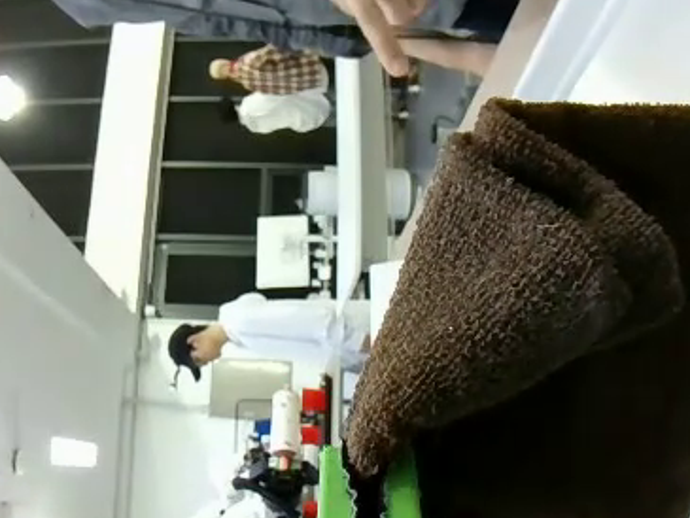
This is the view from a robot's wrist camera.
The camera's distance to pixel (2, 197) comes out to 3.40 meters.
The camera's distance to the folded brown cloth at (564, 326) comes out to 0.11 meters.
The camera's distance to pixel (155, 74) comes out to 6.81 meters.
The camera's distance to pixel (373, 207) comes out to 2.15 meters.
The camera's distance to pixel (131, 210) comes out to 6.24 meters.
